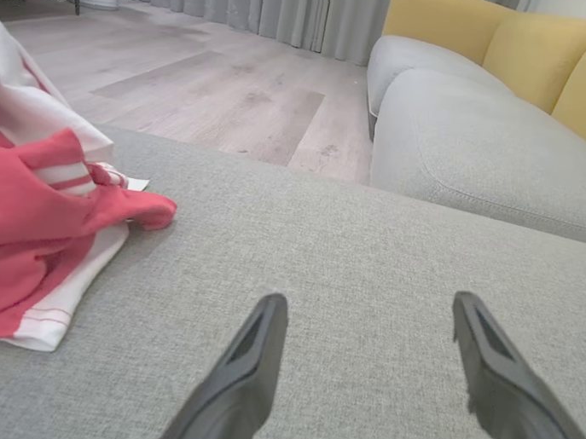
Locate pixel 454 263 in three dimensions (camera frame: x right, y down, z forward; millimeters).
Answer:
(116, 31, 288)

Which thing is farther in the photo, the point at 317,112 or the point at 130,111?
the point at 317,112

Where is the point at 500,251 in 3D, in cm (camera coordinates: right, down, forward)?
(17.0, 2.5, 32.2)

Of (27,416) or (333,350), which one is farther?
(333,350)

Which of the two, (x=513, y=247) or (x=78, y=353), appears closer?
(x=78, y=353)

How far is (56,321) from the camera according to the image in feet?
0.62

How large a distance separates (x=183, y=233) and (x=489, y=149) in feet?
1.90

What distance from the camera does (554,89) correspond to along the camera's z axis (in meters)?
1.49

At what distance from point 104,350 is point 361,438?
115 mm

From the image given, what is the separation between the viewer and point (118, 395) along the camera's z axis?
0.17m

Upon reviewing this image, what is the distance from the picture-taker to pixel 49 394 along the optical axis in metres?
0.17

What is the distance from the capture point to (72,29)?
2357 mm

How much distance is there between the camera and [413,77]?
1301mm

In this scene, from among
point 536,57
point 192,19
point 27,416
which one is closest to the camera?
point 27,416

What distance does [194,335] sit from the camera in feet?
0.65

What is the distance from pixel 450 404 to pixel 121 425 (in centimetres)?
13.8

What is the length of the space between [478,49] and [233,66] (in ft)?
4.68

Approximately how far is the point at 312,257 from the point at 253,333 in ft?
0.58

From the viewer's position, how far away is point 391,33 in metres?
2.68

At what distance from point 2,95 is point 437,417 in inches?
9.62

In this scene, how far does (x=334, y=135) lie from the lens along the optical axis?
5.740 feet

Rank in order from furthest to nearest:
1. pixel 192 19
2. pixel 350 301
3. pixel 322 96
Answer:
pixel 192 19 → pixel 322 96 → pixel 350 301

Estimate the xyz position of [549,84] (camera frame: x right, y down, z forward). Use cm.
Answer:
(96.5, -51.9, 149.8)
